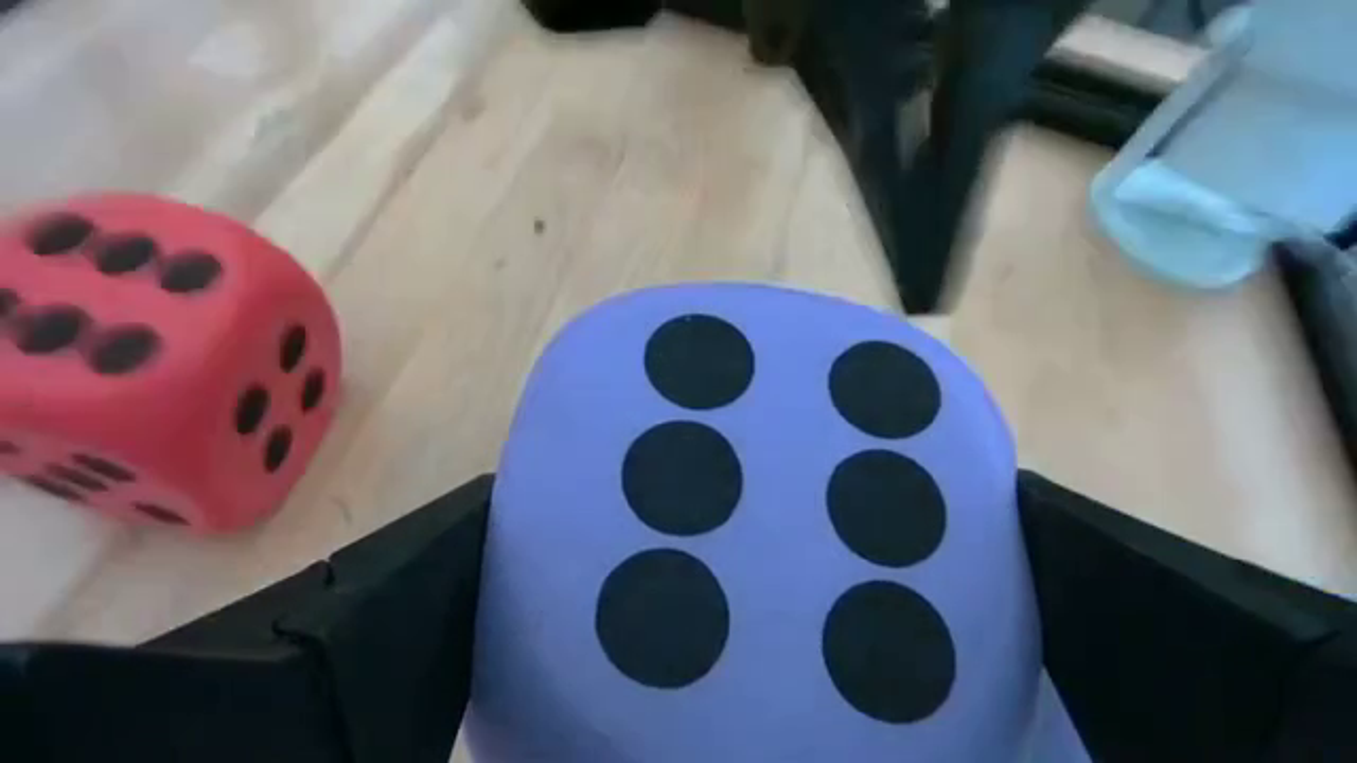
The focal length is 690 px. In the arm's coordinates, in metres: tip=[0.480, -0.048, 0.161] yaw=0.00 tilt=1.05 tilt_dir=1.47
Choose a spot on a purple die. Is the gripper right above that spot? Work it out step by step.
Purple die: pixel (760, 605)
Where the gripper would land: (749, 504)
Error right in the image ≈ -0.005 m
Error up in the image ≈ -0.023 m
Image right, in the arm's axes = (cos(yaw), sin(yaw)) = (cos(0.00), sin(0.00)) = (1.000, 0.000)
Image up, in the arm's axes = (-sin(yaw), cos(yaw)) = (0.000, 1.000)
Move = error right · image right + error up · image up = -0.005 · (1.000, 0.000) + (-0.023) · (0.000, 1.000) = (-0.005, -0.023) m
New position = tip + move = (0.480, -0.048) + (-0.005, -0.023) = (0.475, -0.071) m
Distance to move = √((-0.005)² + (-0.023)²) = 0.024 m
Lined up (within 0.02 m)? 0.024 ≥ 0.02, so no
